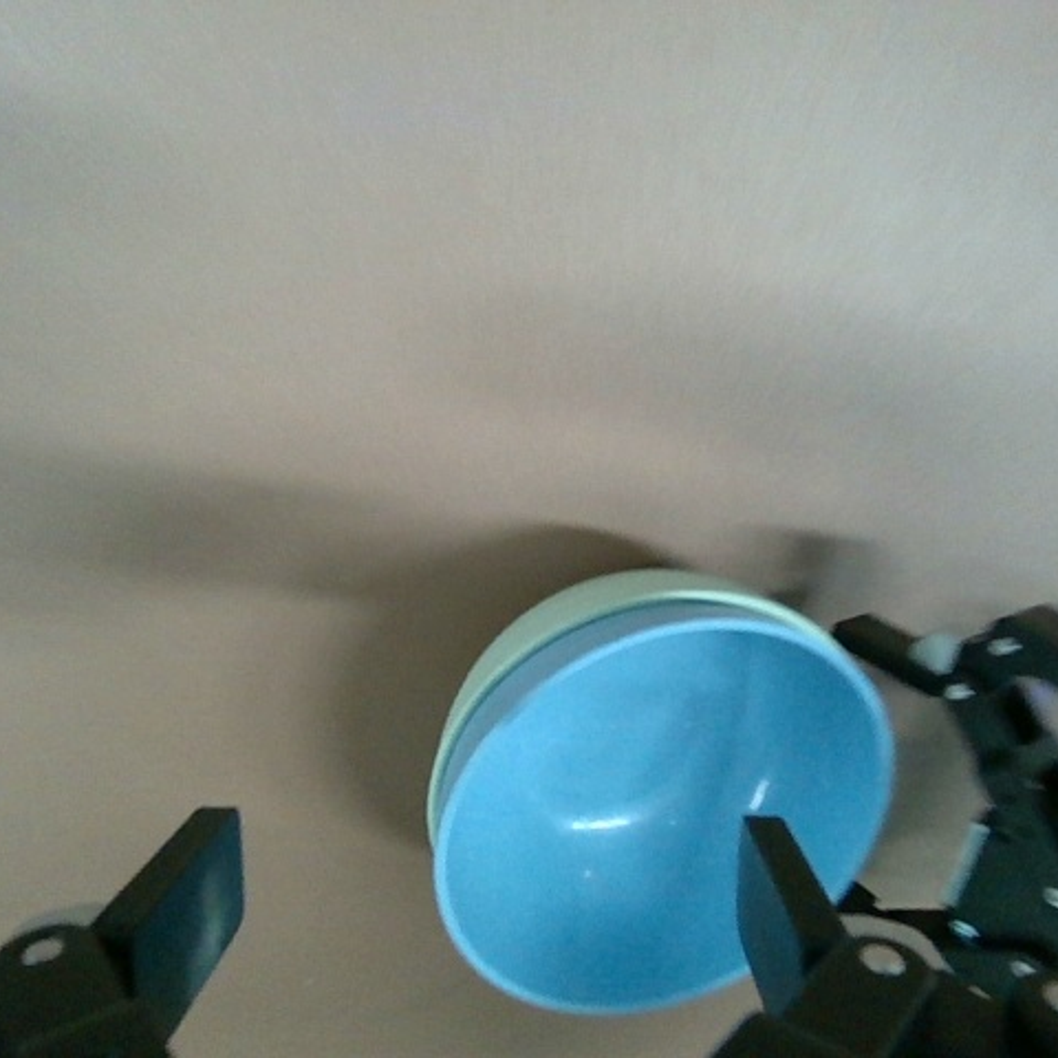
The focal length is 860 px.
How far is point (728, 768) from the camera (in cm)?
28.9
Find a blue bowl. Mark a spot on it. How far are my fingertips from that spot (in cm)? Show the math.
Where the fingertips would meet: at (491, 861), depth ≈ 16.4 cm
Blue bowl: at (598, 781), depth ≈ 29.2 cm
Forward = object depth − fingertip depth = 29.2 − 16.4 = 12.8 cm
Right of the fingertips ≈ 2.9 cm
Down from the fingertips ≈ 2.1 cm
Straight-line distance = √(forward² + right² + down²) = √(12.8² + 2.9² + 2.1²) = 13.3 cm
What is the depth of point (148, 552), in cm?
25.6
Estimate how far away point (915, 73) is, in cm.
23.7
